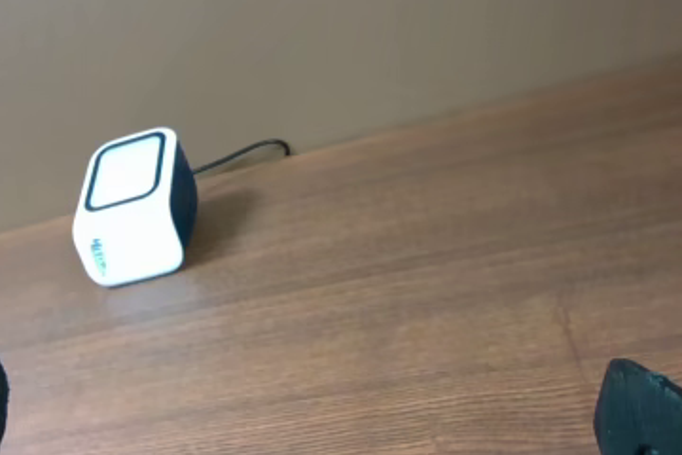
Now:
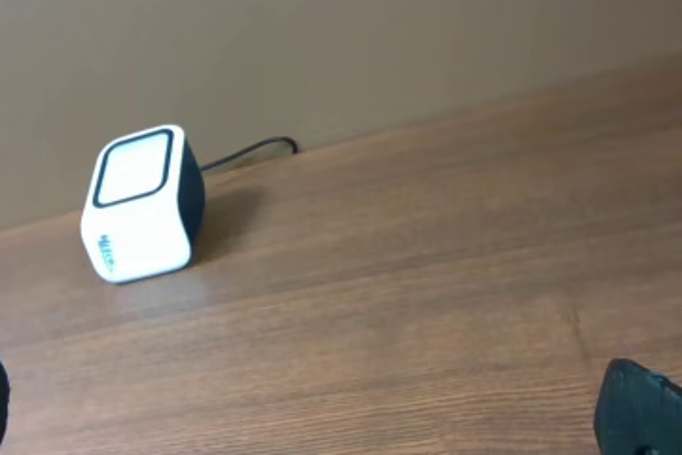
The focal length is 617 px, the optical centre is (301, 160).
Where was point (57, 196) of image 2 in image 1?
[49, 200]
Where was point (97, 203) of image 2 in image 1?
[89, 207]
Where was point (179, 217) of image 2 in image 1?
[171, 220]
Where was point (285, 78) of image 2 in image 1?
[277, 81]
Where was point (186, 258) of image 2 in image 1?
[178, 262]
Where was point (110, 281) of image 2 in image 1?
[103, 285]
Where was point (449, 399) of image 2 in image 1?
[441, 400]
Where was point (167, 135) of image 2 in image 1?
[159, 138]
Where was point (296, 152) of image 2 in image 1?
[288, 155]
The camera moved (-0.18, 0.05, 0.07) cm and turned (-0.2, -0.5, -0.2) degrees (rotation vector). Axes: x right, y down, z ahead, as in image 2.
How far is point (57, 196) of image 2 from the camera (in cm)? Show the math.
Match in image 1: (49, 200)
Lens distortion: small
Corrected for the turn = (49, 200) rotated by (0.2, 0.5, 0.2) degrees = (55, 197)
Shift in x = 55 − 57 = -2 px, too small to triangulate
Estimated depth ≈ 70.3 cm
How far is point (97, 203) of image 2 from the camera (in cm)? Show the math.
Match in image 1: (89, 207)
Lens distortion: small
Corrected for the turn = (89, 207) rotated by (0.2, 0.5, 0.2) degrees = (95, 204)
Shift in x = 95 − 97 = -2 px, too small to triangulate
Estimated depth ≈ 52.4 cm
